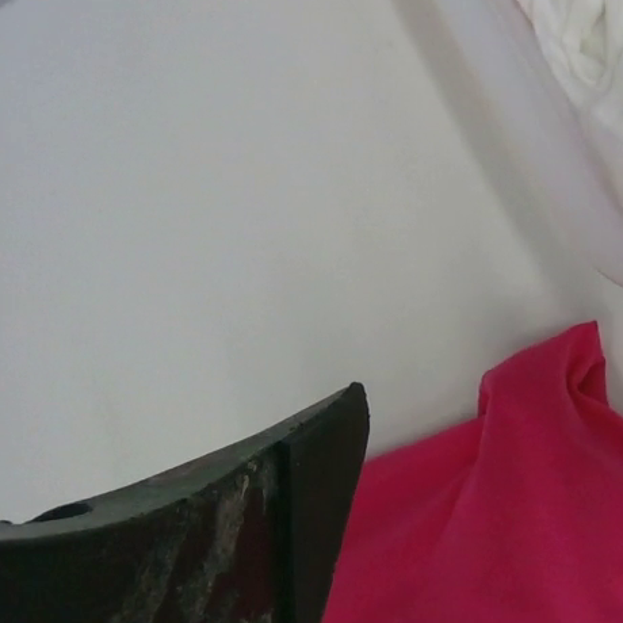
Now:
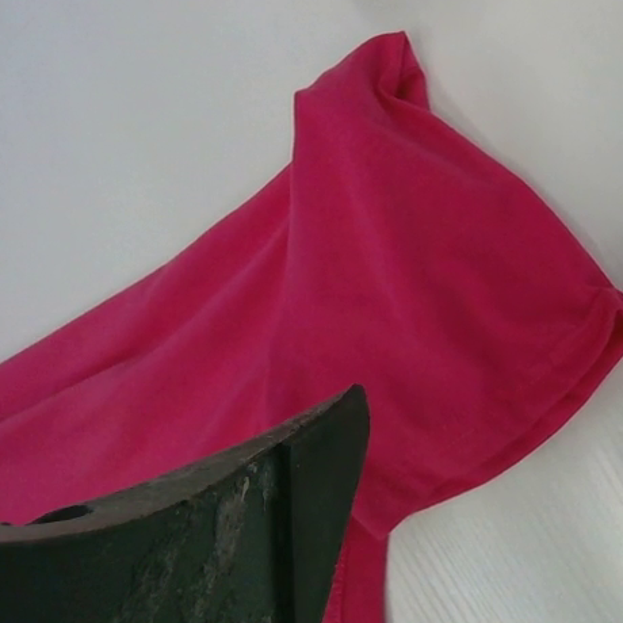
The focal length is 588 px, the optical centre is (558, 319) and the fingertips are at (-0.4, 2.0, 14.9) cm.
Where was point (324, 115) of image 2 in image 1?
[512, 403]
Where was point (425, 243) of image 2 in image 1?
[604, 558]
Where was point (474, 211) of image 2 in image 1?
out of view
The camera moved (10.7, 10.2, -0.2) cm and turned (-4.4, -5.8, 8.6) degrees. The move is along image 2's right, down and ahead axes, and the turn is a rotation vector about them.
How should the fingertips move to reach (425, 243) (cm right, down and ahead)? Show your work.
Match in image 1: (604, 558)
Lens distortion: small
With the camera's turn undone = (604, 558) rotated by (4.4, 5.8, -8.6) degrees = (694, 497)
Shift in x = 694 − 425 = 269 px
Pixels from centre = 694 − 558 = 136 px
Depth = (focal length × move right − pixels from centre × move ahead) / shift = (588 × 10.7 − 136 × (-0.2)) / 269 = (6291.6 − (-27.2)) / 269 = 6318.8 / 269 = 23.5 cm
Right of the camera = (x − centre x) × depth / focal length = (425 − 558) × 23.5 / 588 = -5.3 cm
Down from the camera = (y − centre y) × depth / focal length = (243 − 319) × 23.5 / 588 = -3.0 cm
From the fingertips = (right, down, depth) − fingertips = (-5.3, -3.0, 23.5) − (-0.4, 2.0, 14.9) = (-4.9, -5.0, 8.6) cm
Between the fingers? no
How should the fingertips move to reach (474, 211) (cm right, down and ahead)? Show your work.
Match in image 1: out of view, so can't triangulate
Estimated depth ≈ 23.7 cm
Right of the camera = (x − centre x) × depth / focal length = (474 − 558) × 23.7 / 588 = -3.4 cm
Down from the camera = (y − centre y) × depth / focal length = (211 − 319) × 23.7 / 588 = -4.4 cm
From the fingertips = (right, down, depth) − fingertips = (-3.4, -4.4, 23.7) − (-0.4, 2.0, 14.9) = (-3.0, -6.4, 8.8) cm
Between the fingers? no
